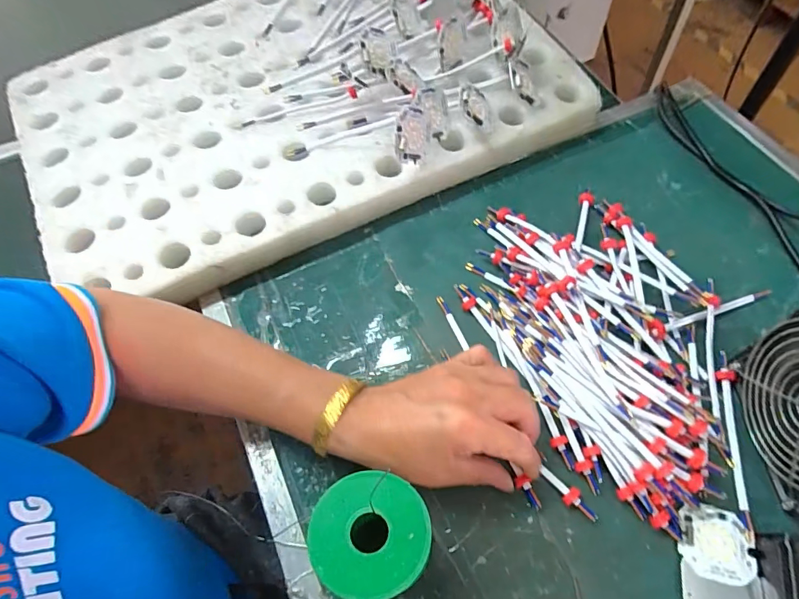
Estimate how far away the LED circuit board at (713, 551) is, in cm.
29.9
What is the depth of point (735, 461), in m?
0.322
